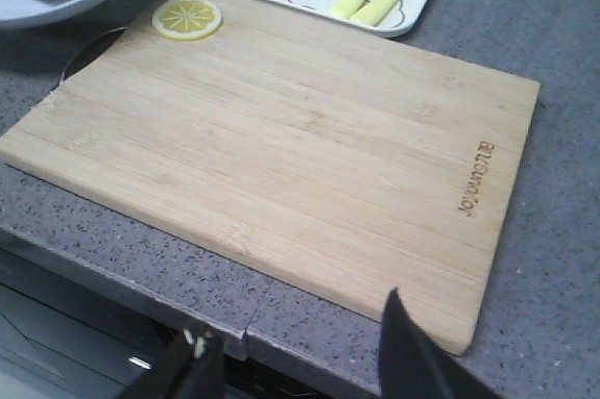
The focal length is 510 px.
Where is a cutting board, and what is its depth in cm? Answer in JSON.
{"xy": [340, 158], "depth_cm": 34.8}
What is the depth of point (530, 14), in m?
0.49
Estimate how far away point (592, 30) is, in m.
0.47
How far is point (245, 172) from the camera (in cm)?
33.9
